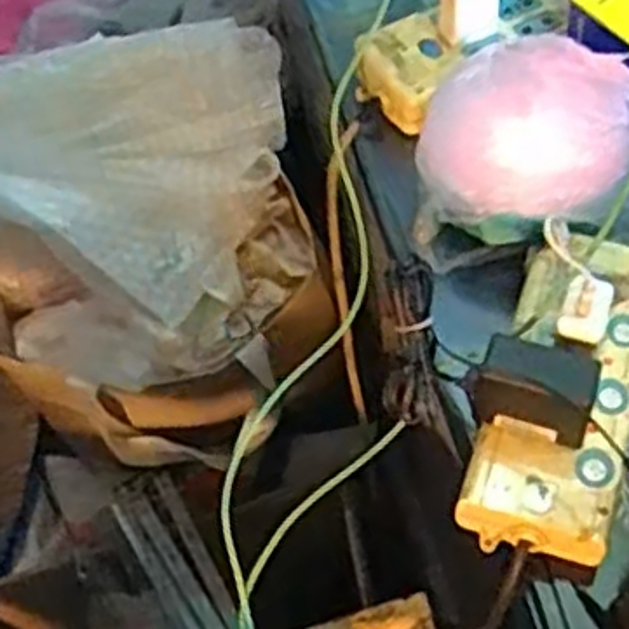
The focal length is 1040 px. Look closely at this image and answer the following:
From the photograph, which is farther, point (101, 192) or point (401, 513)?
point (401, 513)

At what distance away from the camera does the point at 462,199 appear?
0.548 m

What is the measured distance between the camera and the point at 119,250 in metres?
0.739

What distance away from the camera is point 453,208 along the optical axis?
549 millimetres

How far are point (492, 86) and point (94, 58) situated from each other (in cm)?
30.7

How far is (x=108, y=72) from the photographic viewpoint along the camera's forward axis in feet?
2.419

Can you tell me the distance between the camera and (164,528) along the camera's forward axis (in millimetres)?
978

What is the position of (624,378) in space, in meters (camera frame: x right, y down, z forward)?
(0.158, 0.033, 0.523)

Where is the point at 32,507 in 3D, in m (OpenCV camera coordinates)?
(-0.290, 0.198, 1.117)

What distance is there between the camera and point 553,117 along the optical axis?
1.816 ft

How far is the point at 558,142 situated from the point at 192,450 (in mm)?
503

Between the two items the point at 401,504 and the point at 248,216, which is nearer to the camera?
the point at 248,216

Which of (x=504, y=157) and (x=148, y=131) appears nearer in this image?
(x=504, y=157)

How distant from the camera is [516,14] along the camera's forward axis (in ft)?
2.244

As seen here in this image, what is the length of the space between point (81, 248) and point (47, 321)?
13.3cm

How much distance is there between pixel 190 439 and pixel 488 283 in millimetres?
391

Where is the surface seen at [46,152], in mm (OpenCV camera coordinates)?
(-185, -113, 727)

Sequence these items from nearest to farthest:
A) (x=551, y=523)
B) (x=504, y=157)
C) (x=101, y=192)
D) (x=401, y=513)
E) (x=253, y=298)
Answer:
(x=551, y=523) < (x=504, y=157) < (x=101, y=192) < (x=253, y=298) < (x=401, y=513)

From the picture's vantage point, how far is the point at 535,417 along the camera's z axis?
1.609 feet

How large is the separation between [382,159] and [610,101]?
17.4 cm

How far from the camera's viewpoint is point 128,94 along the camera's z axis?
73.0 centimetres

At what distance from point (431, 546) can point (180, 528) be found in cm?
23.6

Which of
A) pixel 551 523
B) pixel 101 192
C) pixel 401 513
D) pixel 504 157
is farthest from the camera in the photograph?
pixel 401 513
